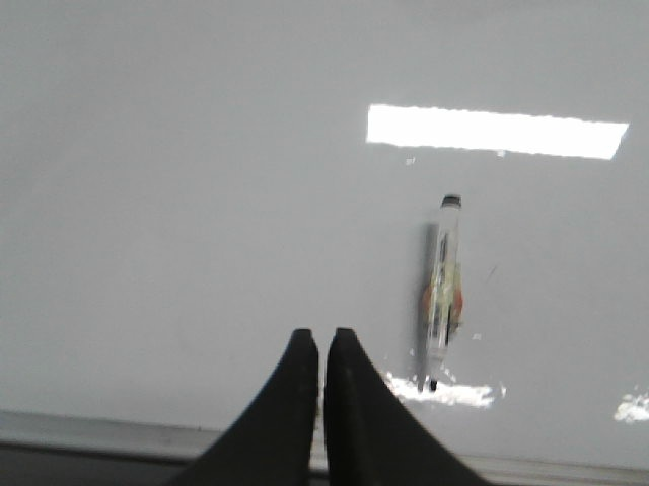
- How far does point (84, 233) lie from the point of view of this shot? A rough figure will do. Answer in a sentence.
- Seen from the camera, point (84, 233) lies at a depth of 38 cm.
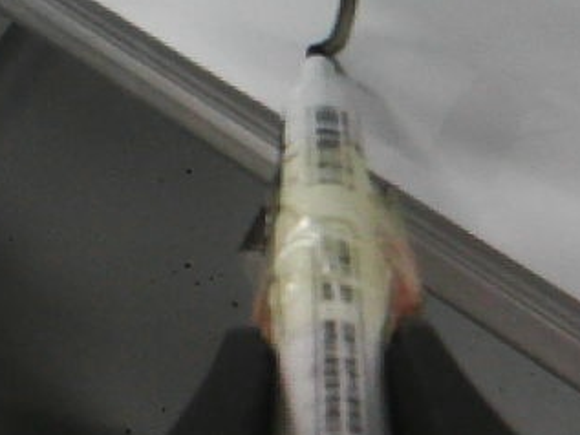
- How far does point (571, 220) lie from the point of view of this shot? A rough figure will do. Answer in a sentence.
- Seen from the camera, point (571, 220) lies at a depth of 16 cm.
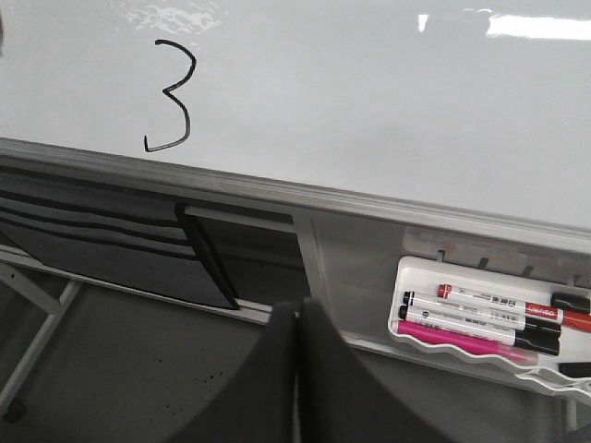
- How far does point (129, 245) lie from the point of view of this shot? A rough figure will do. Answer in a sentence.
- Seen from the camera, point (129, 245) lies at a depth of 62 cm.
